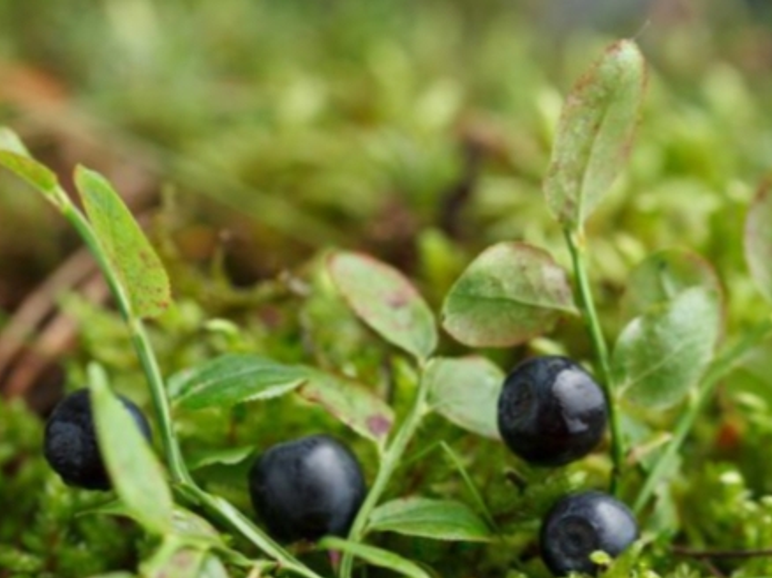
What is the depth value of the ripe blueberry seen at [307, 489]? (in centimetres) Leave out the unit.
12.3
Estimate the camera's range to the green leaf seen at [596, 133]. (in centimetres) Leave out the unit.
12.6
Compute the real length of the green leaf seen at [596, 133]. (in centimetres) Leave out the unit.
1.4
